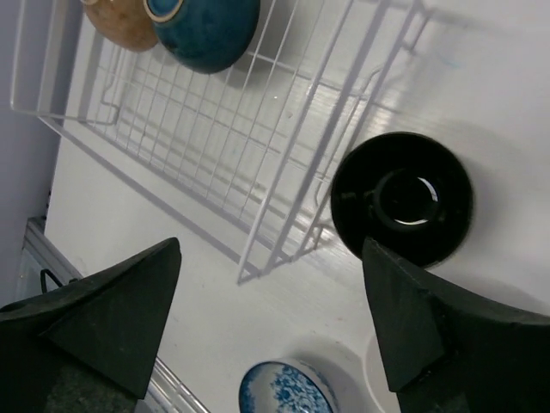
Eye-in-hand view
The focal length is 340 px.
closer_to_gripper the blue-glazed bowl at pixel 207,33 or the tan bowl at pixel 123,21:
The blue-glazed bowl
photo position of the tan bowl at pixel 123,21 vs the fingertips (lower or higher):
Higher
